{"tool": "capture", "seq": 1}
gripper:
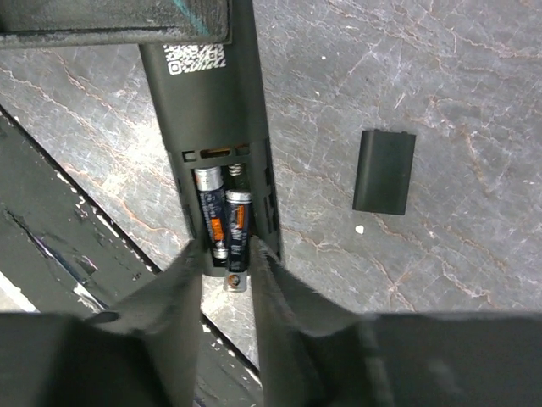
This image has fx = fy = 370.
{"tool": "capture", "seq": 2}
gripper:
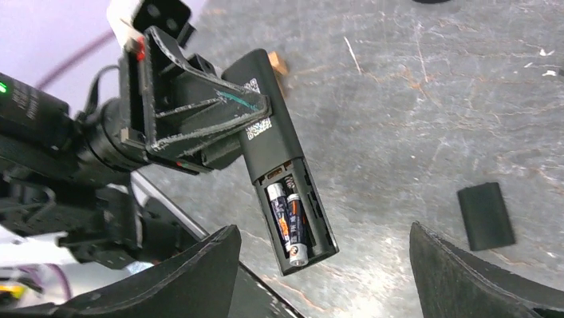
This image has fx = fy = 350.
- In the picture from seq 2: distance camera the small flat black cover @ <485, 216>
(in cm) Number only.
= 32.9
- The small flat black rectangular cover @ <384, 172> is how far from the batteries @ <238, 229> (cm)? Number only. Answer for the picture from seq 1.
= 17.9
